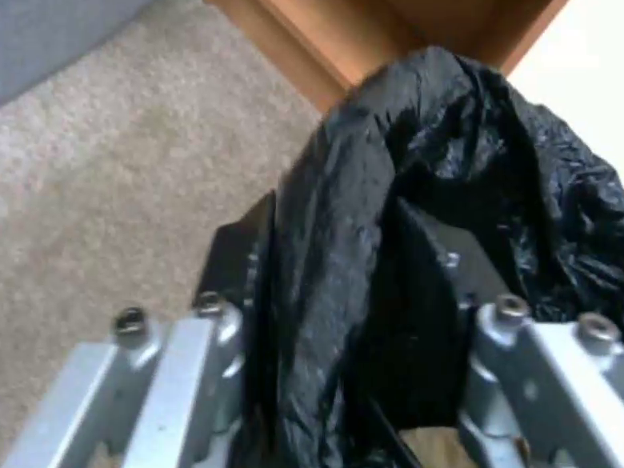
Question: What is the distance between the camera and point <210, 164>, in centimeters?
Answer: 46.4 centimeters

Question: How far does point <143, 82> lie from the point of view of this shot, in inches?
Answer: 18.4 inches

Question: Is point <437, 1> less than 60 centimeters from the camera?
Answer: No

